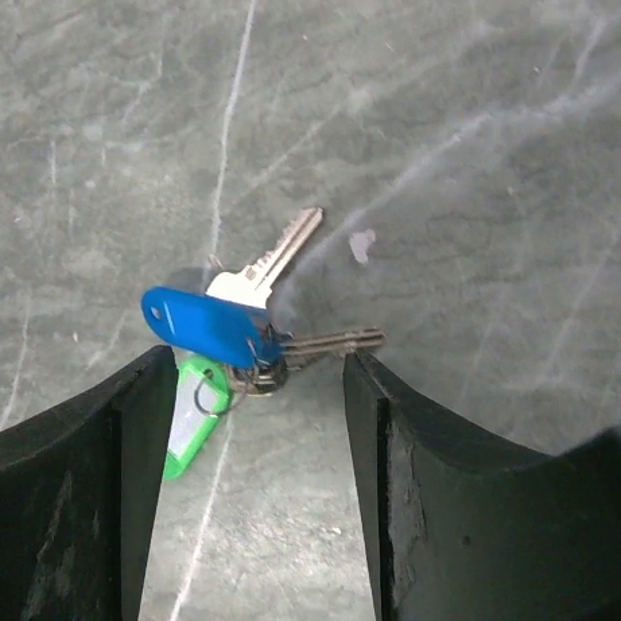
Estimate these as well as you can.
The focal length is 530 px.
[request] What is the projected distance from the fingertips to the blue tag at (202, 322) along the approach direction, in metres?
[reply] It's 0.013 m.
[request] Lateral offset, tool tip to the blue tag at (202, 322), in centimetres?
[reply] Just about 2.0 cm left.
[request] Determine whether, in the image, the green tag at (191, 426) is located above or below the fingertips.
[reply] The green tag at (191, 426) appears below the fingertips in the image.
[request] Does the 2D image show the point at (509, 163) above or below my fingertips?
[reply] In the 2D image, the point at (509, 163) is above the fingertips.
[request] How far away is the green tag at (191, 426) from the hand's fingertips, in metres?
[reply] 0.048 m.
